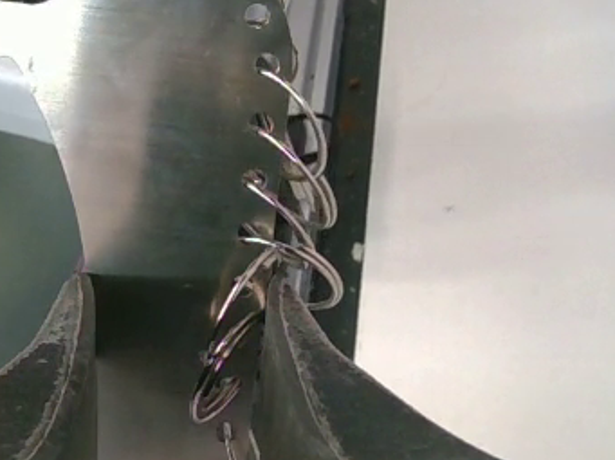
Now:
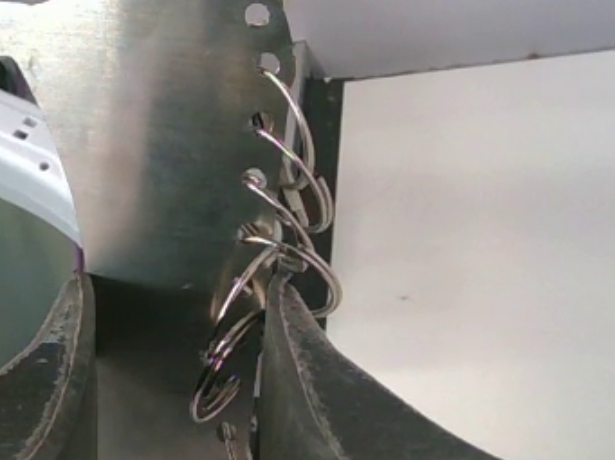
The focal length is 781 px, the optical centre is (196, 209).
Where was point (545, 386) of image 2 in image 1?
[602, 303]
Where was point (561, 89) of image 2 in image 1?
out of view
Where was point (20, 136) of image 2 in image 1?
hidden
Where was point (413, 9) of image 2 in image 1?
out of view
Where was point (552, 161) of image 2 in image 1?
out of view
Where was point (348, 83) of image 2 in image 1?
out of view
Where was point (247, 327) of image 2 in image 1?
on the gripper
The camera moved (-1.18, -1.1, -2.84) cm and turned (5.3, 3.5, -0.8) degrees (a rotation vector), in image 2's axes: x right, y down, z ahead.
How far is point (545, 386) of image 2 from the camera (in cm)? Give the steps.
Match in image 1: (602, 303)
Lens distortion: small
Without the rotation = (602, 303) rotated by (-5.3, -3.5, 0.8) degrees = (547, 379)
Parallax in y = 379 − 386 = -7 px, too small to triangulate
Depth ≈ 44.0 cm
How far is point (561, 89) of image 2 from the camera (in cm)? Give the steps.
Match in image 1: out of view, so can't triangulate
Depth ≈ 59.7 cm
